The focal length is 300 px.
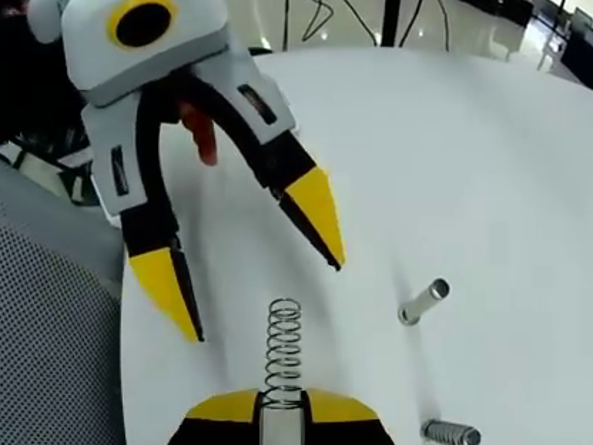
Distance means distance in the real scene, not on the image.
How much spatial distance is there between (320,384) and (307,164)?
0.14m

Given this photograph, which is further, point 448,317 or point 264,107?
point 448,317

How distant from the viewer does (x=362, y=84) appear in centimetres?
34.9

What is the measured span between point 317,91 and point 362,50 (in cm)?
14.8

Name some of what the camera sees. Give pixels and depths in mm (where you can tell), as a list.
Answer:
- bare pin [426, 300]: 159 mm
- spring [284, 334]

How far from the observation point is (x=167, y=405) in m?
0.17

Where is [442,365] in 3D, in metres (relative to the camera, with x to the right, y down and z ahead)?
(0.105, 0.096, 0.178)

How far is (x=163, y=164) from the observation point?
0.29 m

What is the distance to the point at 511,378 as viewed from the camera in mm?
166

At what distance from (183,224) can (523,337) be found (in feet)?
1.00

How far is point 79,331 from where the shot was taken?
0.591 feet

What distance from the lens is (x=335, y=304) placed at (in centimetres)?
20.5

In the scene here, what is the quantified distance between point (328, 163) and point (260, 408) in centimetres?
22.5

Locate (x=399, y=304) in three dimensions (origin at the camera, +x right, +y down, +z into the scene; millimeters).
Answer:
(75, 57, 204)

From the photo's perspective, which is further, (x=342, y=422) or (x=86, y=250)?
(x=86, y=250)

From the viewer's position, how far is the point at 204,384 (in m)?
0.18

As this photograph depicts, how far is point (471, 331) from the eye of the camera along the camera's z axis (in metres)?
0.19

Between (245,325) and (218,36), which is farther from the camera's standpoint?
(245,325)
